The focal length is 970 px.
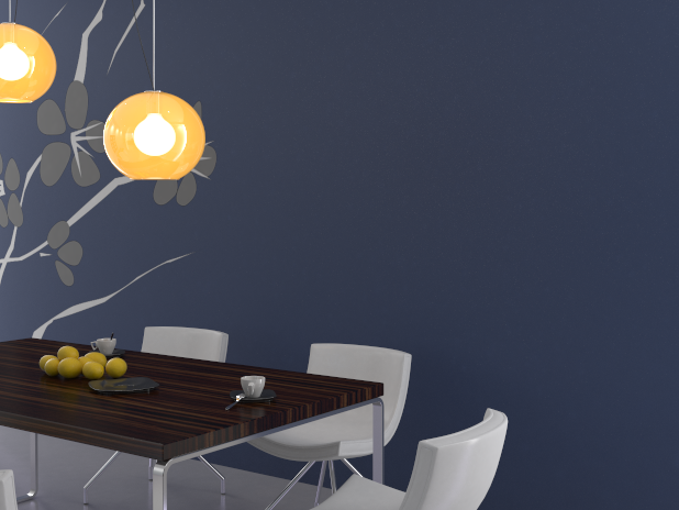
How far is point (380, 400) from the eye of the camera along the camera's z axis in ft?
11.7

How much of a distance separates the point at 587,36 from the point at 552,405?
1.57m

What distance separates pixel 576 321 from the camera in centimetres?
417

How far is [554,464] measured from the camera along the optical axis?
4.25 meters

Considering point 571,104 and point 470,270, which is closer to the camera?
point 571,104

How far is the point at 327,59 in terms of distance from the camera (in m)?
4.84

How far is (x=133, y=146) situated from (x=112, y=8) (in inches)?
109

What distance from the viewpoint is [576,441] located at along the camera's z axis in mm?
4189

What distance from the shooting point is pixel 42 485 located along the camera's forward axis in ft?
16.3

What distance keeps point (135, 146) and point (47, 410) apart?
909 millimetres

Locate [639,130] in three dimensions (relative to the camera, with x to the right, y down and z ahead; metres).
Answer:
(1.22, -0.51, 3.97)

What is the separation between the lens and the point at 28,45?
3.75 metres

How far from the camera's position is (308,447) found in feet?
12.7

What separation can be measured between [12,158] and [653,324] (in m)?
4.24

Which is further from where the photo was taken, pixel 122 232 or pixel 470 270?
pixel 122 232

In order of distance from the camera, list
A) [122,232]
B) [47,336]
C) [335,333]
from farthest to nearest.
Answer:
1. [47,336]
2. [122,232]
3. [335,333]

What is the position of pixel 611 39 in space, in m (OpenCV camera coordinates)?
(1.12, -0.89, 4.02)

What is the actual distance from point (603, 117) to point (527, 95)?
1.17 ft

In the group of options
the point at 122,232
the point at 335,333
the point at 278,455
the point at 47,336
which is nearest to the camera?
the point at 278,455

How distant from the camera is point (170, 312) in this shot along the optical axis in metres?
5.54

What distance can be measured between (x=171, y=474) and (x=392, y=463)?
125 cm

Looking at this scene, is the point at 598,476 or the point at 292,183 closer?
the point at 598,476

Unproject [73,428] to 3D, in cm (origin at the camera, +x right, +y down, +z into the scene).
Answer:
(-79, 51, 288)
